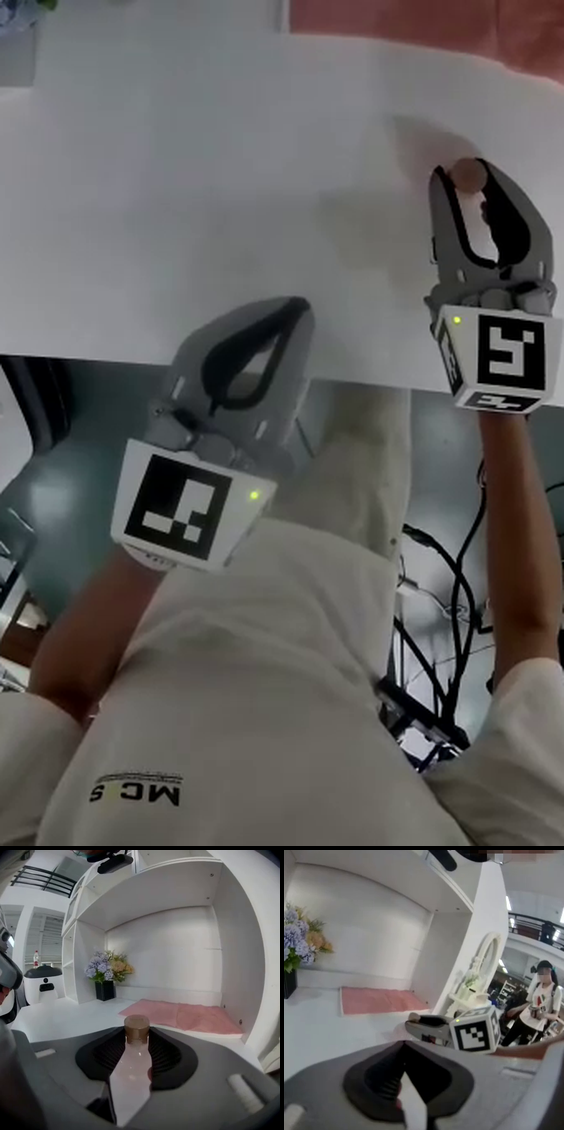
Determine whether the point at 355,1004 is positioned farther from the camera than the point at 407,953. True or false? False.
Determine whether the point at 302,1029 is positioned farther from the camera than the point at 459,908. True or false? False.
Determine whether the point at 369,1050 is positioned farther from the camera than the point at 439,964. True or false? False.
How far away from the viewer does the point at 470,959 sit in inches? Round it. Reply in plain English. It's 42 inches away.
